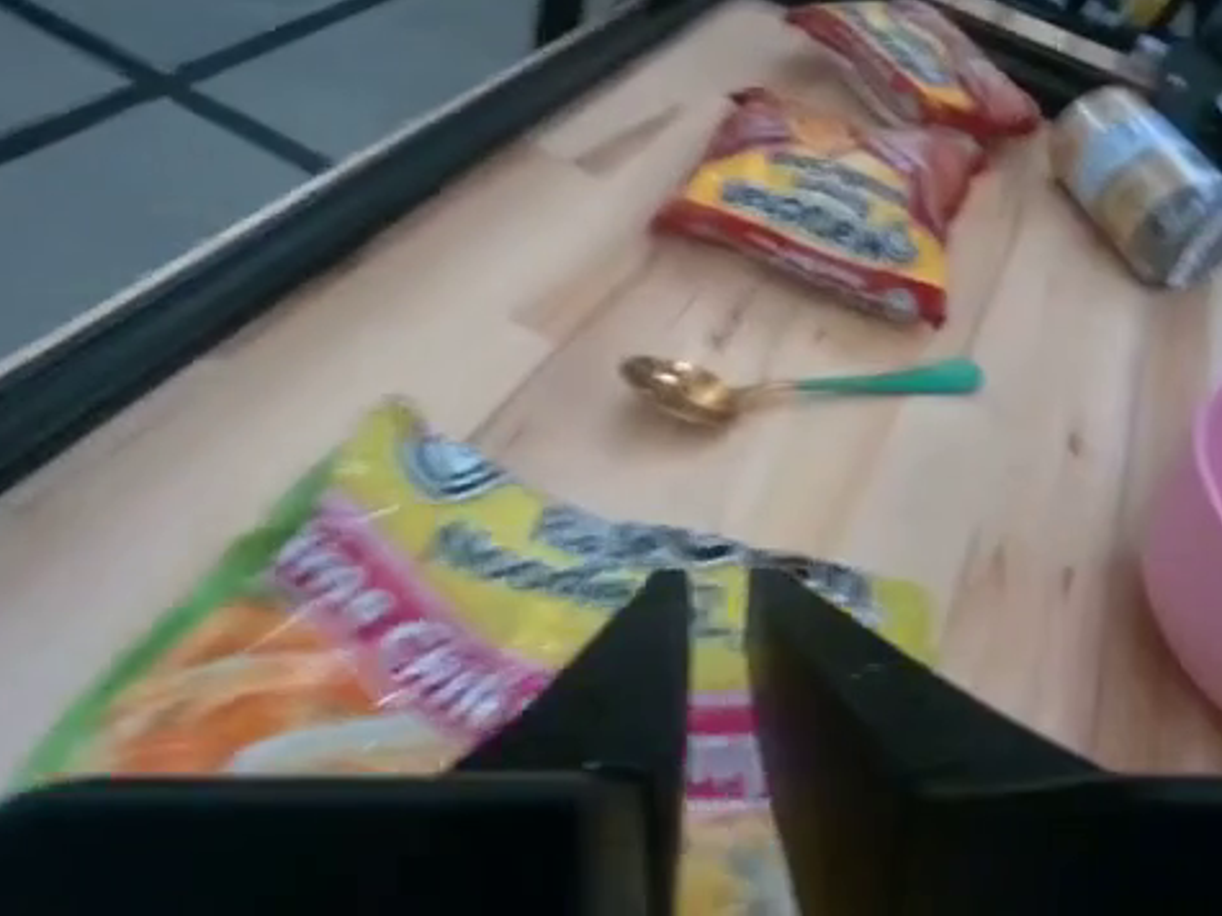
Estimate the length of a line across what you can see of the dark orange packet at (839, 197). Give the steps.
Actual span ≈ 11.9 cm
Opposite edges: (704, 153), (946, 233)
Span in pixels = √((946 − 704)² + (233 − 153)²) = 255 px
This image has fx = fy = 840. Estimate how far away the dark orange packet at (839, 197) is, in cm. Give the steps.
Distance from the camera = focal length × actual span ÷ span in pixels = 840 × 11.9 ÷ 255 = 39.2 cm
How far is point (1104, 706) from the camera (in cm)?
27.6
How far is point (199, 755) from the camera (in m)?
0.21
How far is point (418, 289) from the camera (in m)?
0.34
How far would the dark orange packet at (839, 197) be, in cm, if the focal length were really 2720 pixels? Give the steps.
Distance from the camera = focal length × actual span ÷ span in pixels = 2720 × 11.9 ÷ 255 = 126.9 cm
